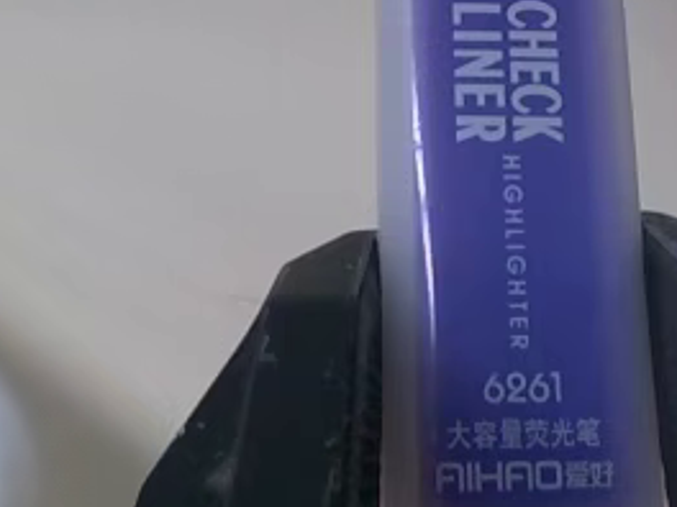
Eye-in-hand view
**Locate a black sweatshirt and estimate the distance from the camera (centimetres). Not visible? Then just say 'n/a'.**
n/a

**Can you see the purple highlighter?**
Yep

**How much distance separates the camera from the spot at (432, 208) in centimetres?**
9.1 cm

